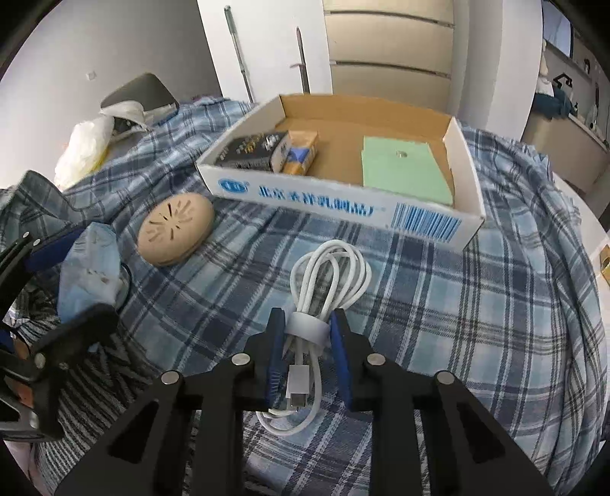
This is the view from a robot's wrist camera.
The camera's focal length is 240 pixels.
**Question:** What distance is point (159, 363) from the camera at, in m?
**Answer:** 0.131 m

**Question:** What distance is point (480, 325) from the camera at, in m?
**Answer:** 0.122 m

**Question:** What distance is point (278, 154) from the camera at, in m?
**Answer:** 0.189 m

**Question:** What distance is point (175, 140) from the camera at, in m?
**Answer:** 0.296 m

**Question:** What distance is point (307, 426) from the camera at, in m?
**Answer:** 0.105 m

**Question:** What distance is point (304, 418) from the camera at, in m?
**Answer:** 0.107 m

